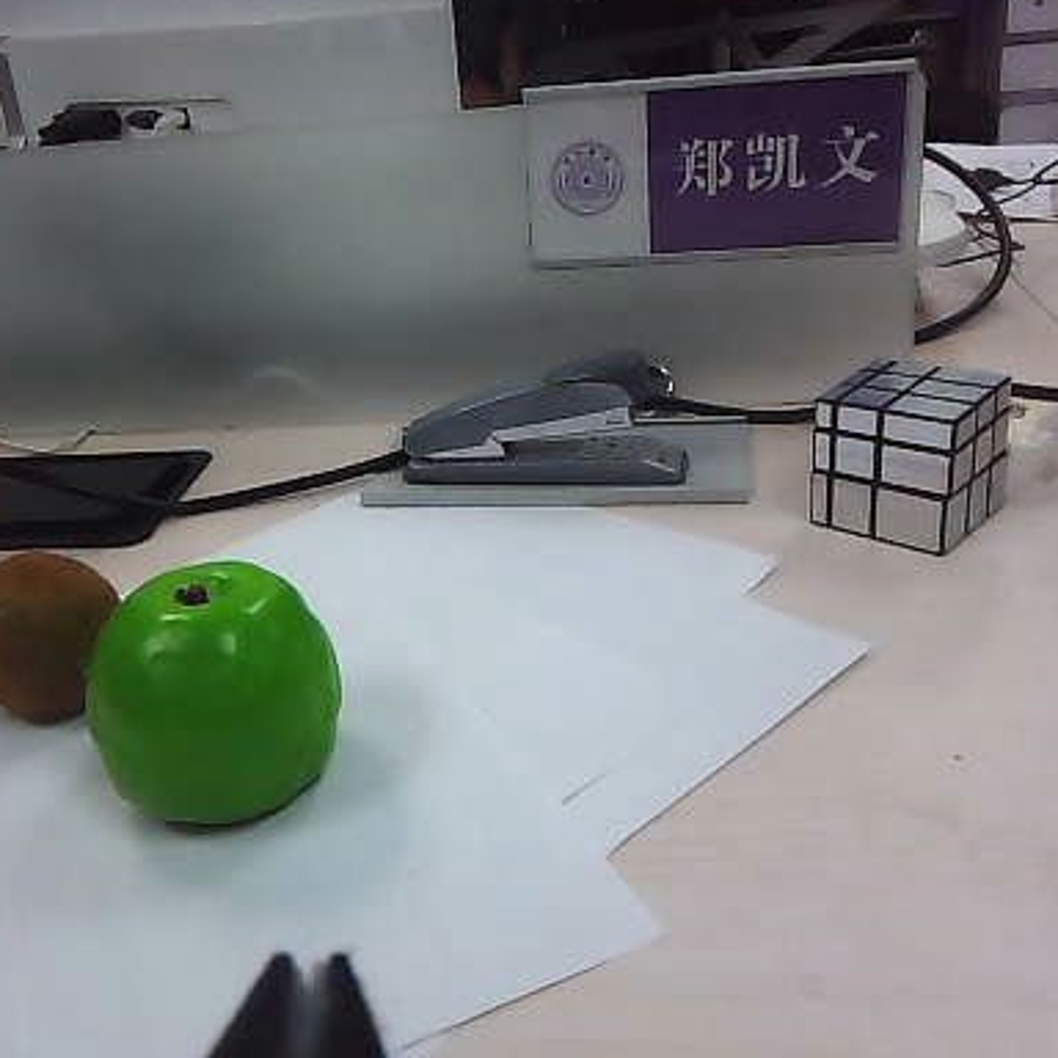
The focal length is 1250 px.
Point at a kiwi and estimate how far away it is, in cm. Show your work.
Pixel: (31, 632)
Edge pixels: (2, 706), (51, 551)
Size in pixels = sqrt((51 - 2)^2 + (706 - 551)^2) = 163 px
True size: about 5.8 cm
Depth = focal length * true size / size in pixels = 1250 * 5.8 / 163 = 44.5 cm
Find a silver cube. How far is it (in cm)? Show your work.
Pixel: (910, 450)
Edge pixels: (812, 446), (1007, 467)
Size in pixels = sqrt((1007 - 812)^2 + (467 - 446)^2) = 196 px
True size: about 7.8 cm
Depth = focal length * true size / size in pixels = 1250 * 7.8 / 196 = 49.7 cm
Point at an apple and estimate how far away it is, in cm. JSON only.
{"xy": [216, 690], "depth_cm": 36.5}
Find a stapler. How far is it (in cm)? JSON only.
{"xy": [546, 431], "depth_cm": 59.1}
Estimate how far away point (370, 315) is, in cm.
68.6
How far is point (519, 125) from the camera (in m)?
0.624
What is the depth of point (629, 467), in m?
0.584
